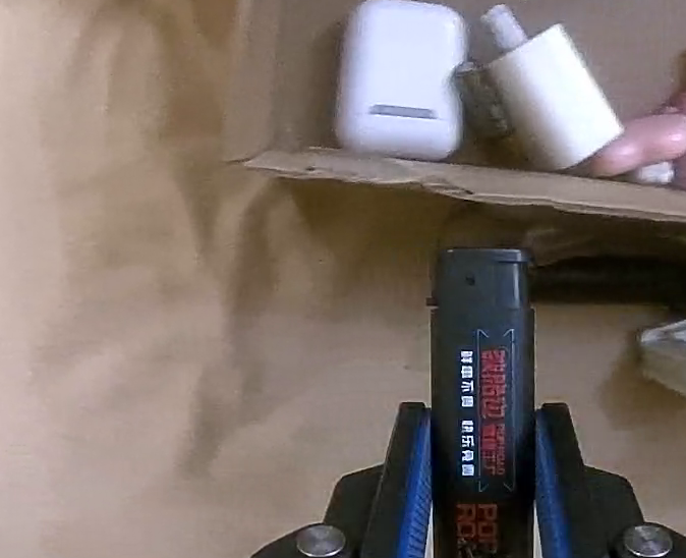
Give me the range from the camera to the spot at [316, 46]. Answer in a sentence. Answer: The spot at [316, 46] appears at a camera distance of 21.1cm.
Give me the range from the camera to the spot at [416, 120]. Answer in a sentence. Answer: The spot at [416, 120] appears at a camera distance of 19.9cm.
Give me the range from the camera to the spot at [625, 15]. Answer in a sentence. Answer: The spot at [625, 15] appears at a camera distance of 21.1cm.
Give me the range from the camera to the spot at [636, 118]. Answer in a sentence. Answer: The spot at [636, 118] appears at a camera distance of 21.8cm.
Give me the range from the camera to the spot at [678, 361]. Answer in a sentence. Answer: The spot at [678, 361] appears at a camera distance of 18.1cm.
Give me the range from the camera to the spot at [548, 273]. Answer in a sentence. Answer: The spot at [548, 273] appears at a camera distance of 20.1cm.
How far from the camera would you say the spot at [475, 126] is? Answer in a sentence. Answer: In camera coordinates, the spot at [475, 126] has a depth of 20.5cm.
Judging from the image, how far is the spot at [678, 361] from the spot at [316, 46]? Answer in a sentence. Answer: The distance of the spot at [678, 361] from the spot at [316, 46] is about 16.4cm.
